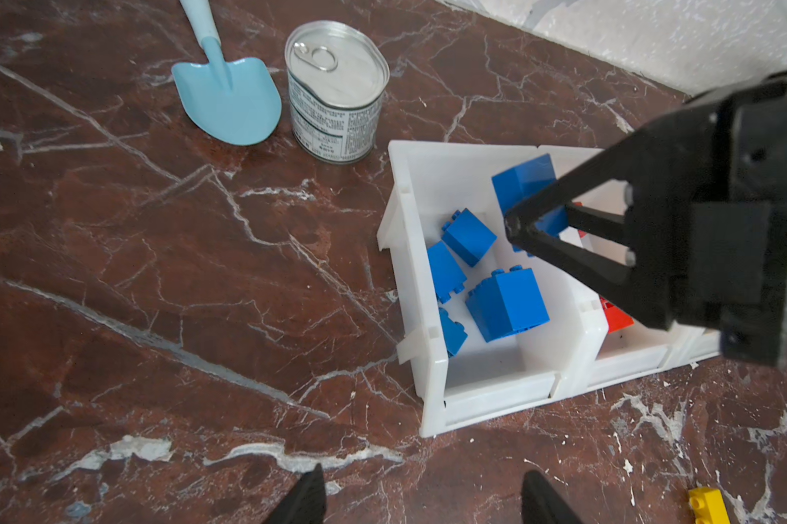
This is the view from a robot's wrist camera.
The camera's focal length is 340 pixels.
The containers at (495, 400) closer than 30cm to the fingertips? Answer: Yep
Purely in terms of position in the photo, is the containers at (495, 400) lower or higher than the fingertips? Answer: Higher
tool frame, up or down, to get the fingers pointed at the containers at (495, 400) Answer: Down
